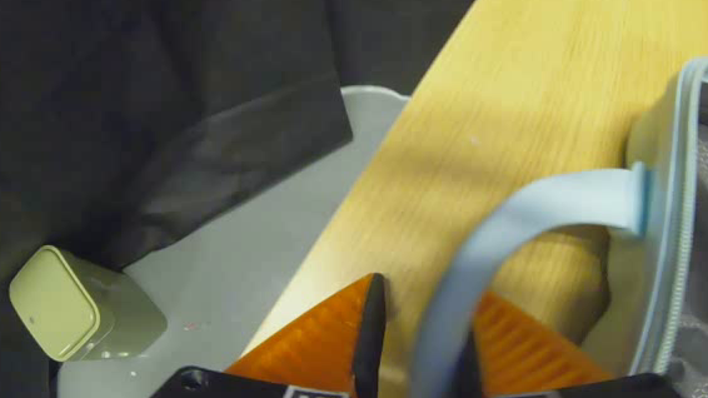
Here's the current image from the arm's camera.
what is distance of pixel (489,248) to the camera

126 mm.

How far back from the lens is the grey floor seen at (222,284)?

723 mm.

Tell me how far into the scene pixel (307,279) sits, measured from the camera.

156 mm.

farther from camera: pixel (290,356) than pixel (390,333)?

Nope.

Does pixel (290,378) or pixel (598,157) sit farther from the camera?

Pixel (598,157).

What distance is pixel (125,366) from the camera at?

652 mm.

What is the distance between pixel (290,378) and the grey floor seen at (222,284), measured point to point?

690 mm.

